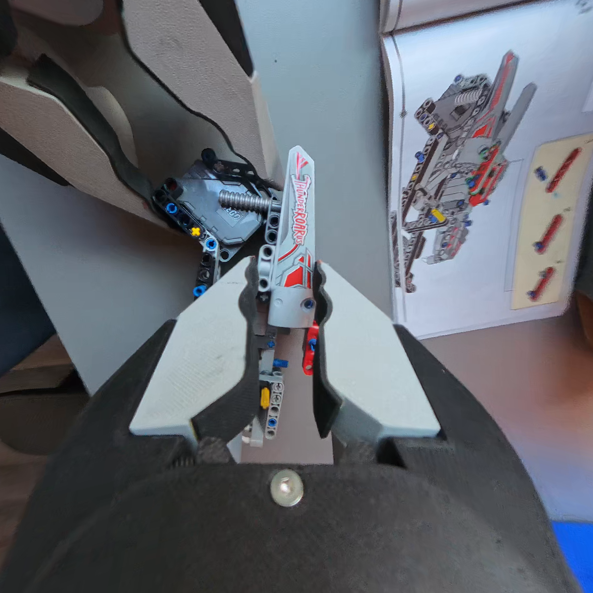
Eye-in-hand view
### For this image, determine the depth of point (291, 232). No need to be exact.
About 14 cm

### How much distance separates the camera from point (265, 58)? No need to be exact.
About 15 cm

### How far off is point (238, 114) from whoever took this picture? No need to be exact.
About 11 cm

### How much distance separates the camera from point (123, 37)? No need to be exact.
About 8 cm

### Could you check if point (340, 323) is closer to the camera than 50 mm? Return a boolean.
False

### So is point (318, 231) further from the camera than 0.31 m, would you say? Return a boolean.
False

